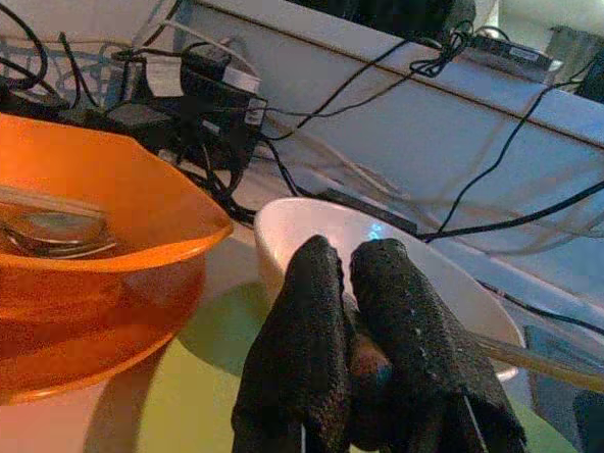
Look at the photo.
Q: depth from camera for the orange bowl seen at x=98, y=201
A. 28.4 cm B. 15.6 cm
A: A.
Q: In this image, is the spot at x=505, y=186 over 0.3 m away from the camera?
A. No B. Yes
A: B.
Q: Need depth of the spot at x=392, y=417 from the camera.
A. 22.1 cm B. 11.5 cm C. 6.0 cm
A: C.
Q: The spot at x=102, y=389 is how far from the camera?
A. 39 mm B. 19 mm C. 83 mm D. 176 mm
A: D.
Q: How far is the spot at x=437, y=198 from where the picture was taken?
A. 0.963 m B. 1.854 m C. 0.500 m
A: C.
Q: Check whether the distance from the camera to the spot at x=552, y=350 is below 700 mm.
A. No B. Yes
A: B.
